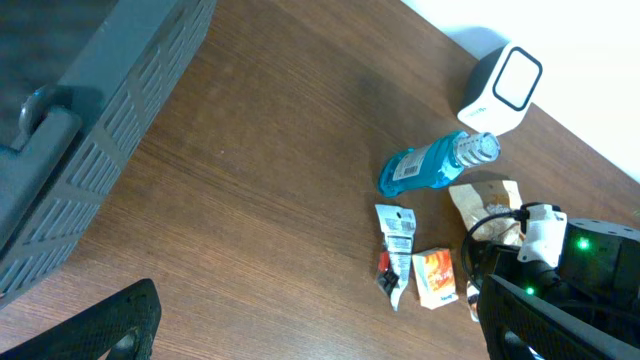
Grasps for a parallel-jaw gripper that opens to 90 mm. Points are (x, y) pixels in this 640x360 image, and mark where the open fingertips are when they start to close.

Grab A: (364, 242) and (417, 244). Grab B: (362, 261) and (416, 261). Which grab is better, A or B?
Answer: A

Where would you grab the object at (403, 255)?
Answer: [[366, 251], [416, 244]]

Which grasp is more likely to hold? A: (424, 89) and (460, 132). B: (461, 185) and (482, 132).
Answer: B

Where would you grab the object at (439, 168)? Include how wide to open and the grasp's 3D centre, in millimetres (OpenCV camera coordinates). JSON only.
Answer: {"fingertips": [[454, 123], [473, 177]], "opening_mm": 62, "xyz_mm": [154, -32, 347]}

